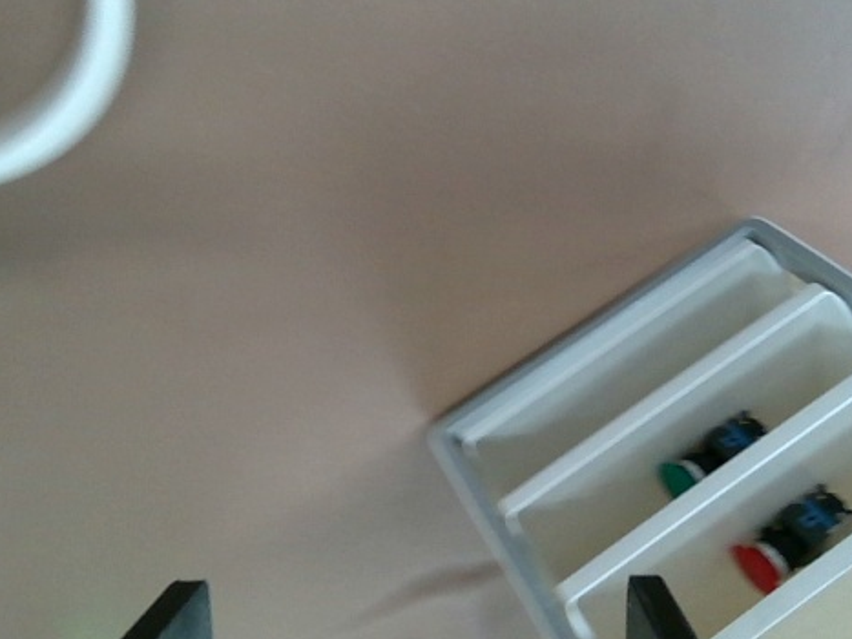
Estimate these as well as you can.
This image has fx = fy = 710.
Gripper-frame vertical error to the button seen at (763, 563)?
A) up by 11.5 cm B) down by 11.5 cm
B
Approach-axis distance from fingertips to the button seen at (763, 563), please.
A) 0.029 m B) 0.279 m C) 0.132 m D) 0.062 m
B
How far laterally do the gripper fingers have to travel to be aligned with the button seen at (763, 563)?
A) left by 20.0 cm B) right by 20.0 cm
B
